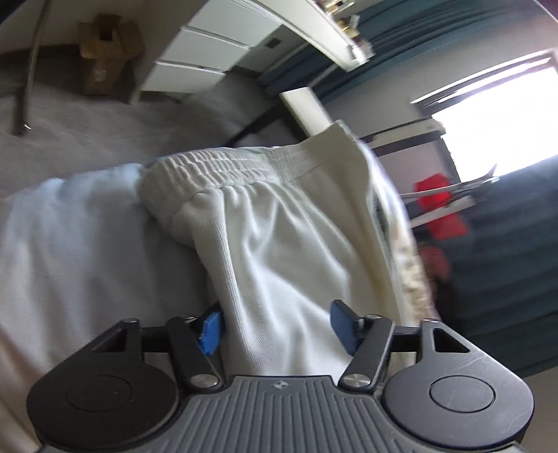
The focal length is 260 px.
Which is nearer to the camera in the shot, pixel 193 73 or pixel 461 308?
pixel 193 73

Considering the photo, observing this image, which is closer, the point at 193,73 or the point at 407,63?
the point at 193,73

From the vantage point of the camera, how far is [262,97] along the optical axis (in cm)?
169.3

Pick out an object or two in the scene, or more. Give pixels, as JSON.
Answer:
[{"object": "grey blanket", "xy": [104, 244]}, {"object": "brown cardboard box", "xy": [105, 49]}, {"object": "gathered elastic waistband", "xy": [230, 167]}, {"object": "pale blue-white sheet", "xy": [69, 244]}]

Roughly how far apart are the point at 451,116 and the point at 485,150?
354 mm

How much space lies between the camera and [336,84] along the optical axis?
1602 millimetres

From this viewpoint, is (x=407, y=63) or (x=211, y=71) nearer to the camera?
(x=211, y=71)

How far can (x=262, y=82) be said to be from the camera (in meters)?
1.713

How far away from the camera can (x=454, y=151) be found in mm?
1500

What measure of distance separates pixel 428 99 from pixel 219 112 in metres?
1.464

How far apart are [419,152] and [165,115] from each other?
1.589 m

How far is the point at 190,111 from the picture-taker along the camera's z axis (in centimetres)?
112.5

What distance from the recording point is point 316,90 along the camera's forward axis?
5.440 feet

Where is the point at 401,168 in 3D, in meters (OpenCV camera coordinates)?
(0.837, -0.507, 1.654)

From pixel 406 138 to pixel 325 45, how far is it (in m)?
0.642

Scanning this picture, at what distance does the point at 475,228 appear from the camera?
141.2 cm

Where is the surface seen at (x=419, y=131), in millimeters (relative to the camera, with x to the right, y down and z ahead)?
(596, -476, 953)

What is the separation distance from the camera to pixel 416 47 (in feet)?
4.093
